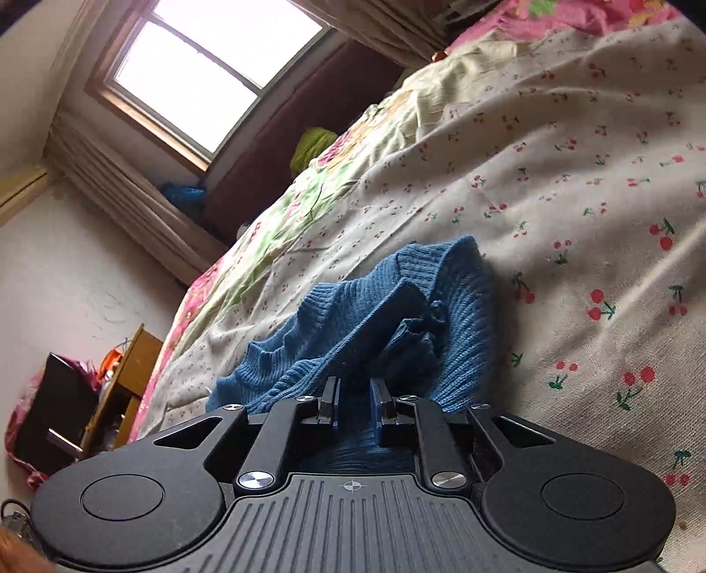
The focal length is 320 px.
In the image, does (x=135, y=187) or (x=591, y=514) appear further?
(x=135, y=187)

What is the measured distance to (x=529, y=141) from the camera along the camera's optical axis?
0.662ft

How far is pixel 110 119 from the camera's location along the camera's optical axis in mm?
1696

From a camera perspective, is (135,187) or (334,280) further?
(135,187)

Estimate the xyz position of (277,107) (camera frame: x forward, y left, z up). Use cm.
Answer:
(181.4, 49.2, 126.3)

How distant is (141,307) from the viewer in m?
2.01

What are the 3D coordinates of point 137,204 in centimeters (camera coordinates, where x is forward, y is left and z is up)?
(193.5, 157.5, 71.7)

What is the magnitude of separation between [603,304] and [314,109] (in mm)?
1997

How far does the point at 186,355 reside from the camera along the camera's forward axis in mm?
599

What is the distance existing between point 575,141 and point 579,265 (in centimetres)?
11.8

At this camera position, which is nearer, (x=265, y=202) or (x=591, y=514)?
(x=591, y=514)

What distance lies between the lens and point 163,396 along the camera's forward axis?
1.884 ft

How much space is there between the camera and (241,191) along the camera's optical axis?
6.733ft

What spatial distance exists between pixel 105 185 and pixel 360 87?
6.412ft

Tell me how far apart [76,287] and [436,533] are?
2.48 metres

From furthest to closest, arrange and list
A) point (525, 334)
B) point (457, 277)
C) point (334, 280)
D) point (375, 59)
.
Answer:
point (375, 59)
point (334, 280)
point (457, 277)
point (525, 334)

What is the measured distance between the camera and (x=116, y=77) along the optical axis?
5.314 feet

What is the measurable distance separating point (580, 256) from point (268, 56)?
2368 millimetres

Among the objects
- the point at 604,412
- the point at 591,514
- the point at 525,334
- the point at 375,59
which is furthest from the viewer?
the point at 375,59

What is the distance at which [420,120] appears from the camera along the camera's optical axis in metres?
0.39

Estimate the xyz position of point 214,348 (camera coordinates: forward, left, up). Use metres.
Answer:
(0.521, 0.236, -0.077)

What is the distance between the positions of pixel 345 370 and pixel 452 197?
0.17 meters

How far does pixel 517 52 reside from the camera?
30.3cm
